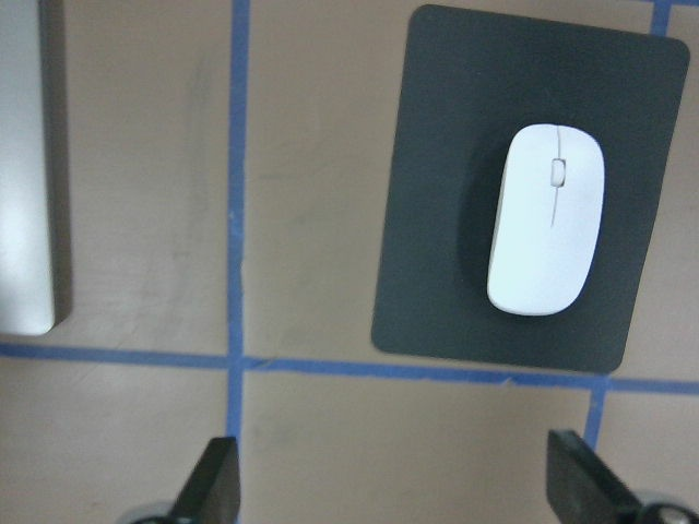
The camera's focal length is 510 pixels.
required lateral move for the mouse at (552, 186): Right.
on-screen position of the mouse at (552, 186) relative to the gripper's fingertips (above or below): Above.
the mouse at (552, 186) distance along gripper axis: 14 cm.
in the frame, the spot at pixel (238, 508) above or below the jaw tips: Below.
